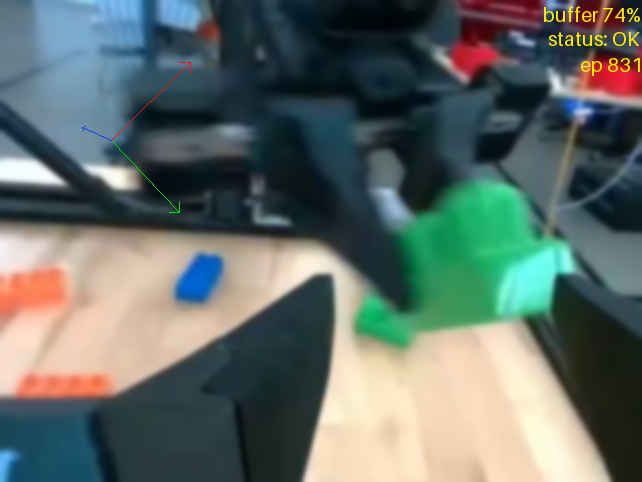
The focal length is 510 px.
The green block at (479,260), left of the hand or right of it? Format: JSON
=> {"result": "right"}
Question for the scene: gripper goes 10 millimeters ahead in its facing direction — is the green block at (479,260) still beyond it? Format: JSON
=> {"result": true}
